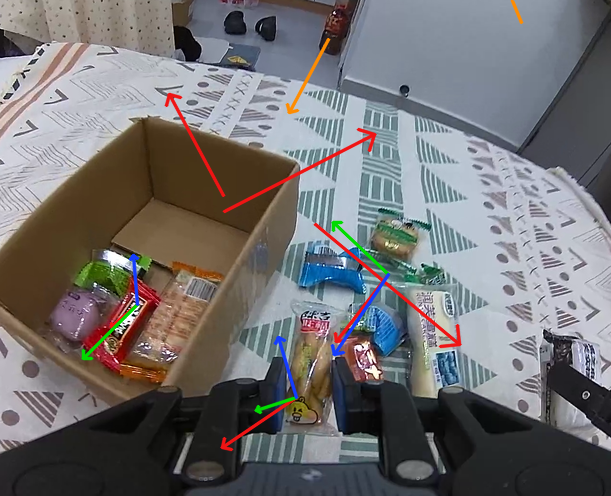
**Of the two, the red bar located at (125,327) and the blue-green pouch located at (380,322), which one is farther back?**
the blue-green pouch

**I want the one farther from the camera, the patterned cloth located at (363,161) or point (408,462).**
the patterned cloth located at (363,161)

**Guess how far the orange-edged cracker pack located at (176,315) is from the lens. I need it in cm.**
23.7 centimeters

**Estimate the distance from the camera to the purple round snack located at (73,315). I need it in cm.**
22.2 centimeters

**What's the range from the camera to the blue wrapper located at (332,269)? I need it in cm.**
31.3 centimeters

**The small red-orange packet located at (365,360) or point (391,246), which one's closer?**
the small red-orange packet located at (365,360)

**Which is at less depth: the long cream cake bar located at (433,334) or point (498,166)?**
the long cream cake bar located at (433,334)

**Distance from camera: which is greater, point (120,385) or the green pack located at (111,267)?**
the green pack located at (111,267)

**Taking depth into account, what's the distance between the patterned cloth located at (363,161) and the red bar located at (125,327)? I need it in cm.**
34.6 centimeters

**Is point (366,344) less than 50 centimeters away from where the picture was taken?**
yes

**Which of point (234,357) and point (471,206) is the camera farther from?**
point (471,206)

